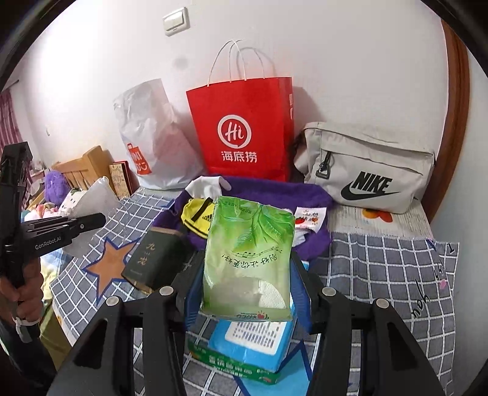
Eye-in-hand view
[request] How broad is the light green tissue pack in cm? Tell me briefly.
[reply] It measures about 4.8 cm.
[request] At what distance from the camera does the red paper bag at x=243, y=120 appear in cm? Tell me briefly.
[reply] Maybe 38.2 cm.
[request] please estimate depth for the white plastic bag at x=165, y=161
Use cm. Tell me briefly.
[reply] It's 45.1 cm away.
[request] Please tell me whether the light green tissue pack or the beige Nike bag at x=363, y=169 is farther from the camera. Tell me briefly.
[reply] The beige Nike bag.
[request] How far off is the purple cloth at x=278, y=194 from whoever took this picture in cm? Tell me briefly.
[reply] It's roughly 44.7 cm from the lens.
